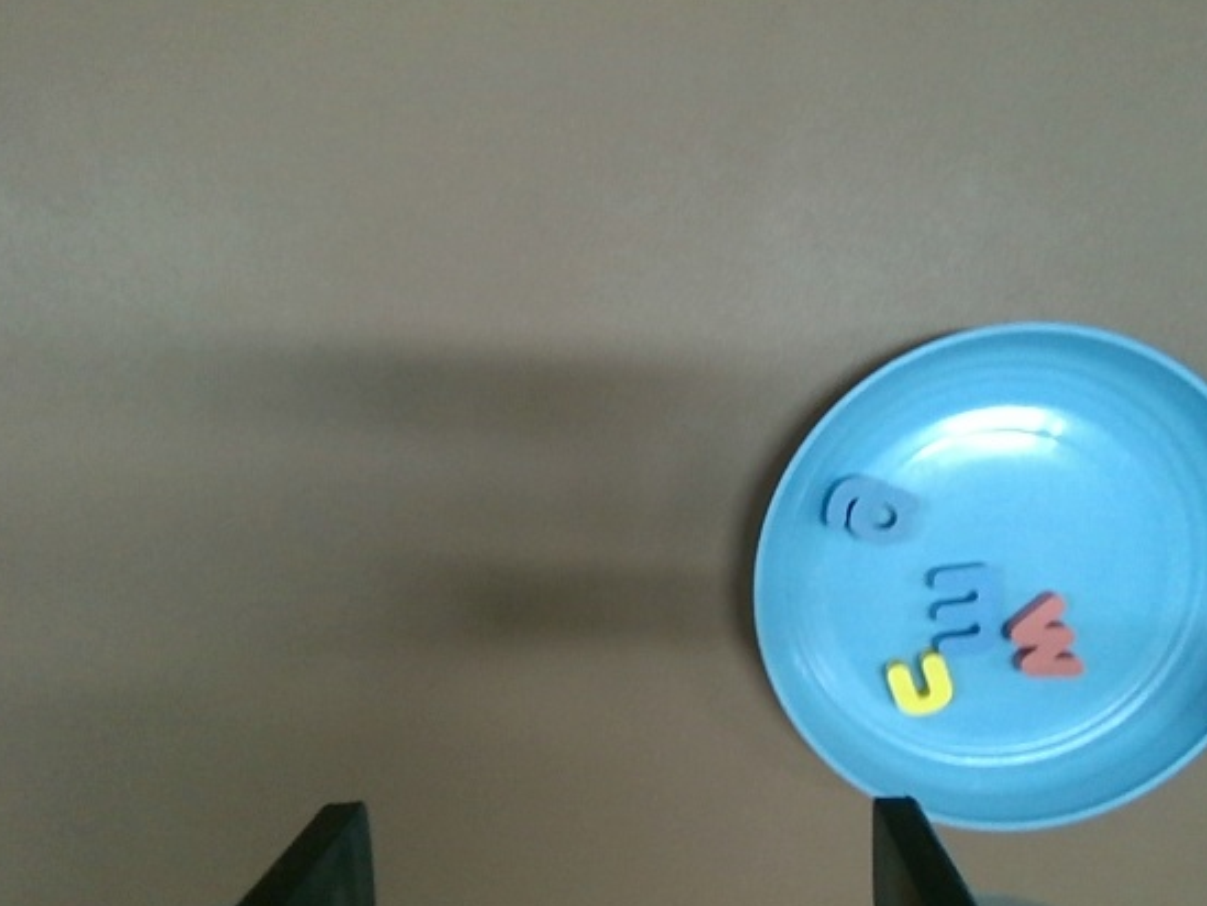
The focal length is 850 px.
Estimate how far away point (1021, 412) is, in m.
0.32
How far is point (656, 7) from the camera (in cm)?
30.7
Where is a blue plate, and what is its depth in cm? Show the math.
Position in the image: (1023, 531)
Opposite edges: (1020, 324), (1020, 827)
Span in pixels = 827 − 324 = 503 px
True span ≈ 19.6 cm
Depth = focal length × true span / span in pixels = 850 × 19.6 / 503 = 33.1 cm
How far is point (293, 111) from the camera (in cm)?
31.9
